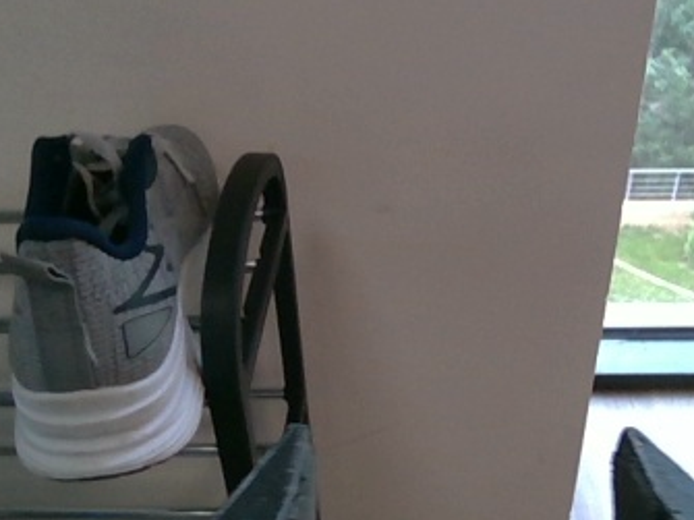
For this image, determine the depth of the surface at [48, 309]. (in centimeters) Around 31.5 centimeters
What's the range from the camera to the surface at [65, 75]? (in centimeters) Around 53.6 centimeters
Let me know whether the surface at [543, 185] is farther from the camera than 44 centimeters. Yes
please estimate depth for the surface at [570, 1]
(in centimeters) Around 49.8 centimeters
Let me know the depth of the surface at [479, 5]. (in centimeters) Around 50.1 centimeters
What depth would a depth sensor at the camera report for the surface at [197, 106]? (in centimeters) Around 54.2 centimeters
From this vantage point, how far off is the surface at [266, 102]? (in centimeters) Around 53.9 centimeters
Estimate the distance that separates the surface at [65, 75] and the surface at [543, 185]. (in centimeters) Around 32.4 centimeters
